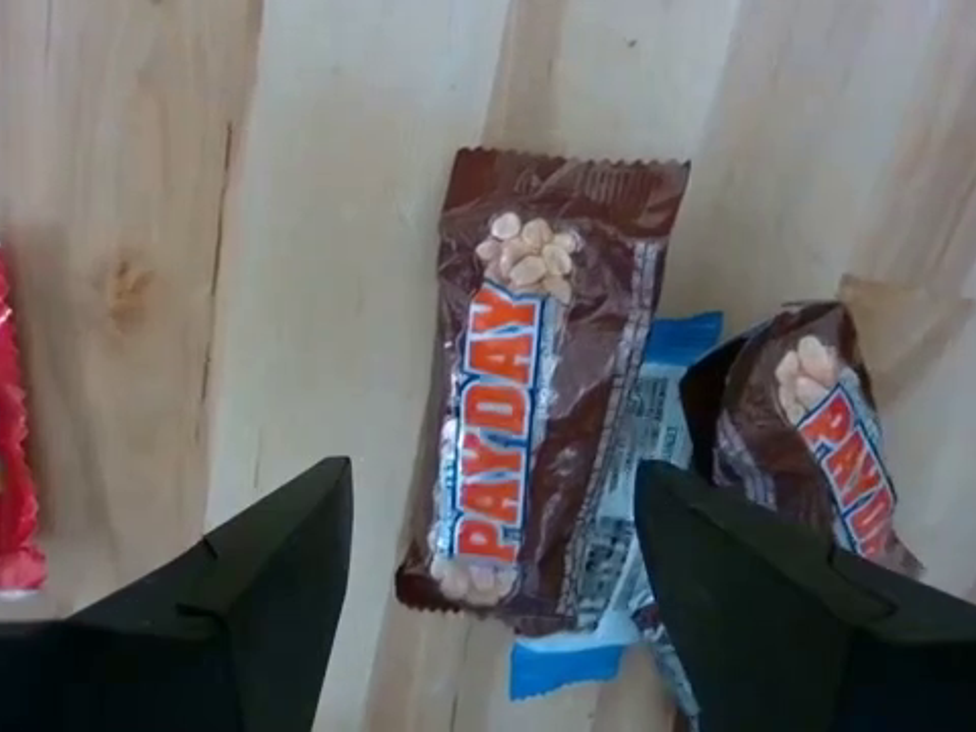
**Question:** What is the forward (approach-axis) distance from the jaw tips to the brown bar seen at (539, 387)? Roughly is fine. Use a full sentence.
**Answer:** The gripper's remaining advance to be level with the brown bar seen at (539, 387) is 2 cm.

